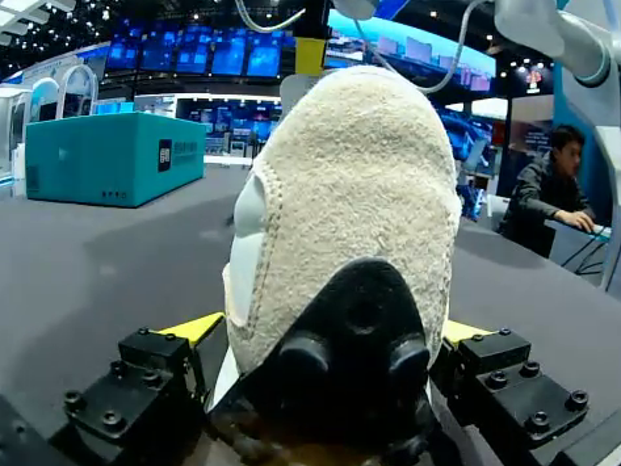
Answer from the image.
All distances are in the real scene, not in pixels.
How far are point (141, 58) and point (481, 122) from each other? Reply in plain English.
The distance separating point (141, 58) and point (481, 122) is roughly 21.4 ft.

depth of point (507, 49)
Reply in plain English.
Point (507, 49) lies at roughly 11.2 ft from the camera.

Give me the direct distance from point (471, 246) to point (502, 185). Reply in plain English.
Measured point to point, point (471, 246) and point (502, 185) are 15.9 ft apart.

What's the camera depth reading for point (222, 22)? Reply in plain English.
Point (222, 22) has a depth from the camera of 14.0 ft.

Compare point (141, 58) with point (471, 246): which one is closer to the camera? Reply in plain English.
Weighing point (141, 58) against point (471, 246) for camera distance, the nearer is point (471, 246).

